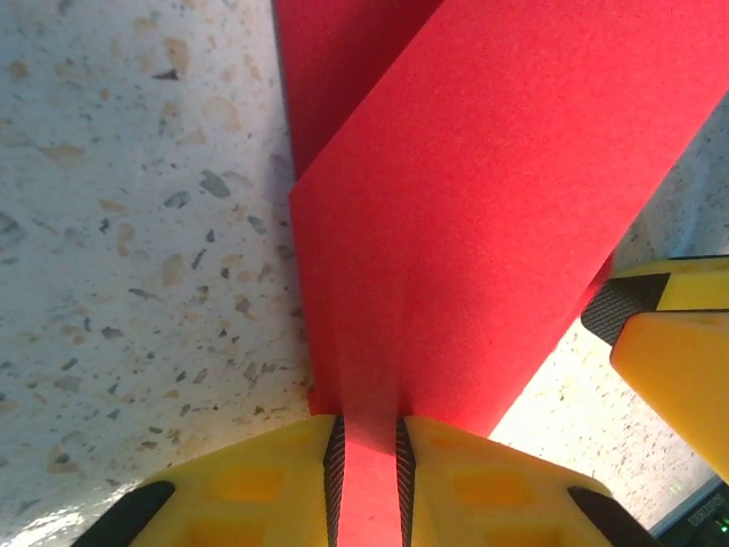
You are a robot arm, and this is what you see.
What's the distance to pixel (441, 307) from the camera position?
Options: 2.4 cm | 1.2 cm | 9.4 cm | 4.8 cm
9.4 cm
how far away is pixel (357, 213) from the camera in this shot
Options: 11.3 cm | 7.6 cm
7.6 cm
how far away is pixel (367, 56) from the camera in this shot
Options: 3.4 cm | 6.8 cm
6.8 cm
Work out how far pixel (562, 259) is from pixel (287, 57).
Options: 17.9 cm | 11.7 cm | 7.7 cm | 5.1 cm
7.7 cm
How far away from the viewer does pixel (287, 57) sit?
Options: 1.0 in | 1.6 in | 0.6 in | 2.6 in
2.6 in
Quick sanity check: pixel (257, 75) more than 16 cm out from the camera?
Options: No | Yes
No
